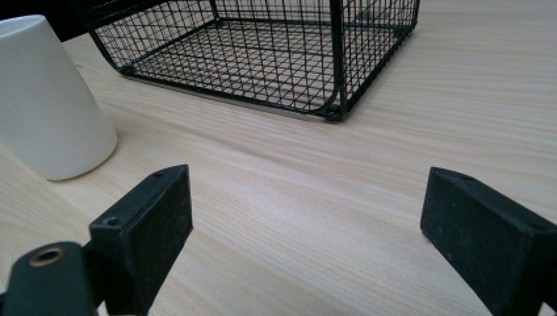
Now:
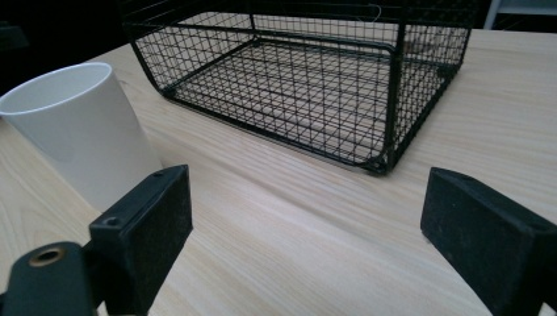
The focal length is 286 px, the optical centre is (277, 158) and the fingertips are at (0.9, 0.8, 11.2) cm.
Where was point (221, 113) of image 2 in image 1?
[179, 83]
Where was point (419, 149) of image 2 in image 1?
[375, 97]
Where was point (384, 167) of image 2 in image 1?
[339, 113]
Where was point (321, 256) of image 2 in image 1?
[278, 196]
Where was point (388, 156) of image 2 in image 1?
[341, 102]
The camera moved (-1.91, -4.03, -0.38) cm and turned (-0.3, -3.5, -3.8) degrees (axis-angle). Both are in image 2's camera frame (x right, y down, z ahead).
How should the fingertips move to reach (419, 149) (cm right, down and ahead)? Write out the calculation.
Match in image 1: (375, 97)
Lens distortion: small
Without the rotation = (375, 97) rotated by (0.3, 3.5, 3.8) degrees = (399, 101)
Disparity in y = 101 - 149 = -48 px
Pixels from centre = 101 - 158 = -57 px
Depth = (focal length × move down - pixels from centre × move ahead) / disparity = (286 × (-4.03) - (-57) × (-0.38)) / (-48) = (-1152.58 - 21.66) / (-48) = -1174.24 / (-48) = 24.5 cm
Right of the camera = (x - centre x) × depth / focal length = (419 - 277) × 24.5 / 286 = 12.2 cm
Down from the camera = (y - centre y) × depth / focal length = (149 - 158) × 24.5 / 286 = -0.8 cm
Offset = (right, down, depth) - fingertips = (12.2, -0.8, 24.5) - (0.9, 0.8, 11.2) = (11.3, -1.6, 13.3) cm
Is that point where the fingertips would close? no
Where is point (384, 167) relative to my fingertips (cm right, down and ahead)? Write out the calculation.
Match in image 1: (339, 113)
Lens distortion: small
Without the rotation = (339, 113) rotated by (0.3, 3.5, 3.8) degrees = (361, 116)
Disparity in y = 116 - 167 = -51 px
Pixels from centre = 116 - 158 = -42 px
Depth = (focal length × move down - pixels from centre × move ahead) / disparity = (286 × (-4.03) - (-42) × (-0.38)) / (-51) = (-1152.58 - 15.96) / (-51) = -1168.54 / (-51) = 22.9 cm
Right of the camera = (x - centre x) × depth / focal length = (384 - 277) × 22.9 / 286 = 8.6 cm
Down from the camera = (y - centre y) × depth / focal length = (167 - 158) × 22.9 / 286 = 0.7 cm
Offset = (right, down, depth) - fingertips = (8.6, 0.7, 22.9) - (0.9, 0.8, 11.2) = (7.7, -0.1, 11.7) cm
Is that point where the fingertips would close? no
